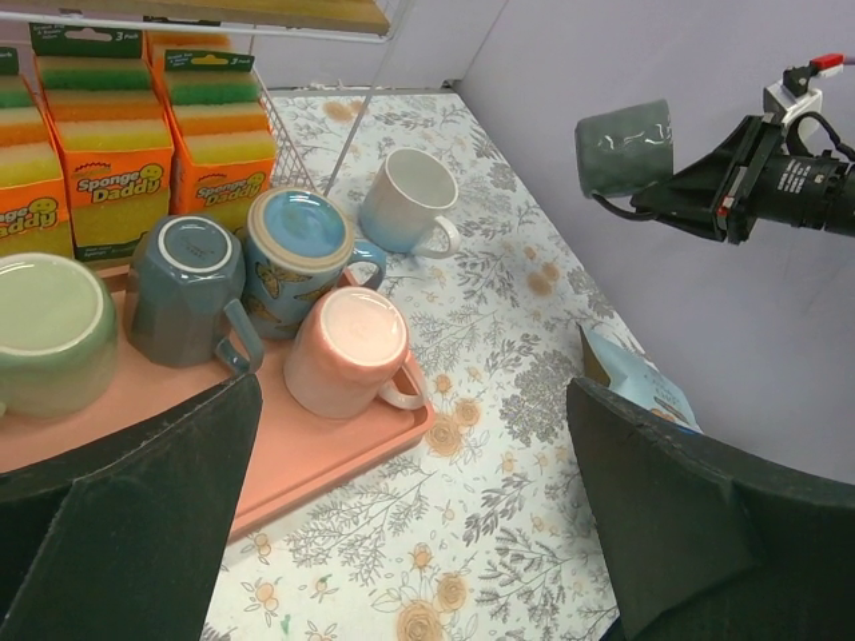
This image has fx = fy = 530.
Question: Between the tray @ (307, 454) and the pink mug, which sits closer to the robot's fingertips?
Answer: pink mug

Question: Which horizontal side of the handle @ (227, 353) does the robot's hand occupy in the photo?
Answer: right

